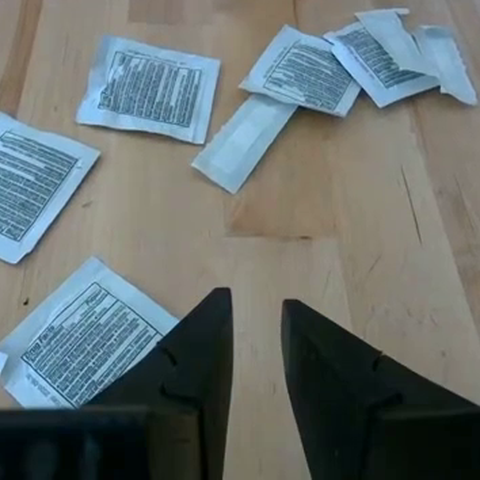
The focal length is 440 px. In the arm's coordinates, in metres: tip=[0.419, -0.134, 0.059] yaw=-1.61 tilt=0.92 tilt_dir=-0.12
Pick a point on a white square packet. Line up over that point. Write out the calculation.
White square packet: pixel (152, 84)
Where the gripper would land: (233, 365)
Gap right in the picture ≈ -0.036 m
Gap up in the picture ≈ 0.121 m
Picture right, in the arm's axes = (cos(yaw), sin(yaw)) = (cos(-1.61), sin(-1.61)) = (-0.039, -0.999)
Picture up, in the arm's axes = (-sin(yaw), cos(yaw)) = (0.999, -0.039)
Move = gap right * picture right + gap up * picture up = -0.036 * (-0.039, -0.999) + 0.121 * (0.999, -0.039) = (0.122, 0.031) m
New position = tip + move = (0.419, -0.134) + (0.122, 0.031) = (0.541, -0.103) m
Distance to move = sqrt(0.122^2 + 0.031^2) = 0.126 m
Lined up already (within 0.02 m)? 0.126 >= 0.02, so no
